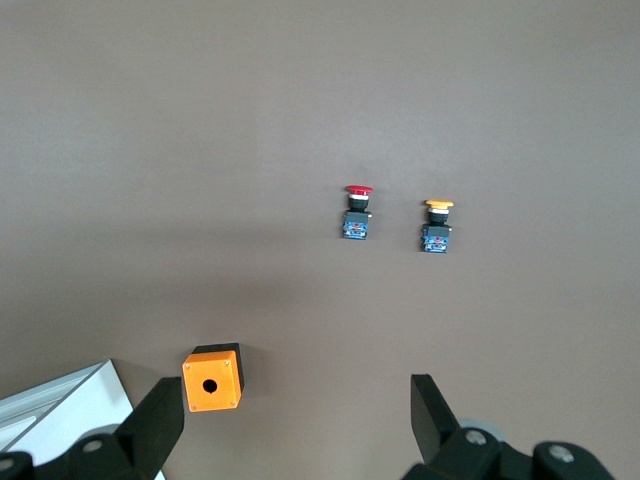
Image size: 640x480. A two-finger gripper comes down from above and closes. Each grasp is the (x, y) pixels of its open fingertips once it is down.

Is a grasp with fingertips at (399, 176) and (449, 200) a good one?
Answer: No

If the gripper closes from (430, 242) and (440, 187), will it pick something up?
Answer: No

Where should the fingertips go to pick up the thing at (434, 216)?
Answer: [[415, 225], [452, 226]]

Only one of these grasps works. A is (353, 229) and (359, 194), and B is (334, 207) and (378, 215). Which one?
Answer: B

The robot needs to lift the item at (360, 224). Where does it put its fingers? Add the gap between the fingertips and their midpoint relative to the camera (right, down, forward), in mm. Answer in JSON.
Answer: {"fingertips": [[338, 210], [374, 213]], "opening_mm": 54, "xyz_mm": [51, -44, 582]}

